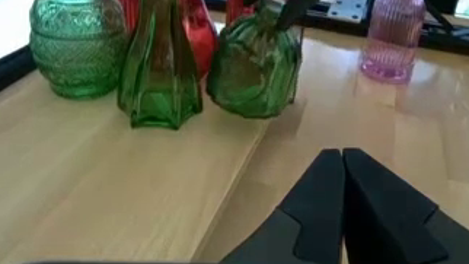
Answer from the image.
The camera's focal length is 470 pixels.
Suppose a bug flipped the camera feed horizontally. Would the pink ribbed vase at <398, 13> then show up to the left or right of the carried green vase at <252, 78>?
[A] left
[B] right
[A] left
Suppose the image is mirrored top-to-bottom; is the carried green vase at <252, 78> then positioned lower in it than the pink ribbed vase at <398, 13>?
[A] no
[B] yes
[A] no
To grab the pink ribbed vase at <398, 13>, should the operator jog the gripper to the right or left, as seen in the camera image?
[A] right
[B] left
[A] right
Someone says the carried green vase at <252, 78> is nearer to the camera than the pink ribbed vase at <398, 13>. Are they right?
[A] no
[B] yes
[B] yes
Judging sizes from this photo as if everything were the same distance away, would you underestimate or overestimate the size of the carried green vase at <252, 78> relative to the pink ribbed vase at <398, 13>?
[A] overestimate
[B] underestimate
[A] overestimate
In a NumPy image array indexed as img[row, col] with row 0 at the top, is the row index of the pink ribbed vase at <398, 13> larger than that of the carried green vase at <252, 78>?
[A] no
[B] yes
[A] no
